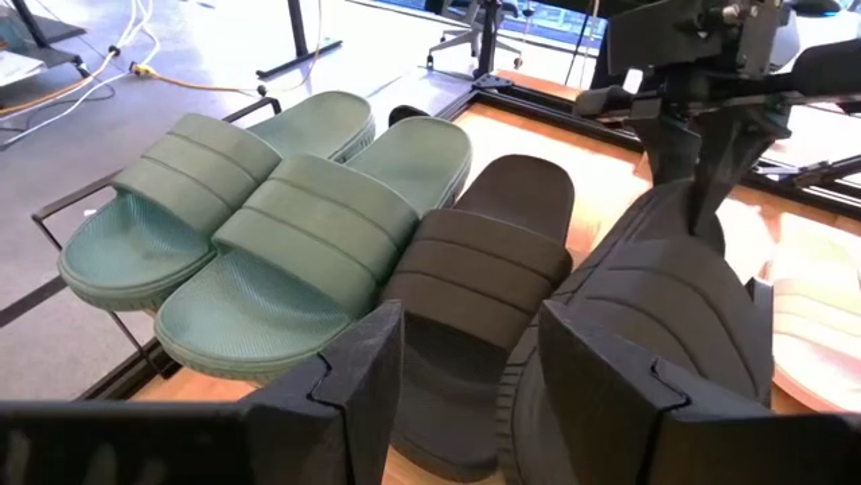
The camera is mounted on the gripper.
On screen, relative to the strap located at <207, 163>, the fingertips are lower.
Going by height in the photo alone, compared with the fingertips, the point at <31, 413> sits lower.
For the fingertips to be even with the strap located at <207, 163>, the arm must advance 14 cm.
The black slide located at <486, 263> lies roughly 10 cm from the fingertips.
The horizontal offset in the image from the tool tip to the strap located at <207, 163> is 13 cm left.
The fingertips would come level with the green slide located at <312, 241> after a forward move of 11 cm.
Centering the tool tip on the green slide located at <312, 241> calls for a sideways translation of 7 cm left.
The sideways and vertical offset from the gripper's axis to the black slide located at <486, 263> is 1 cm right and 2 cm down.
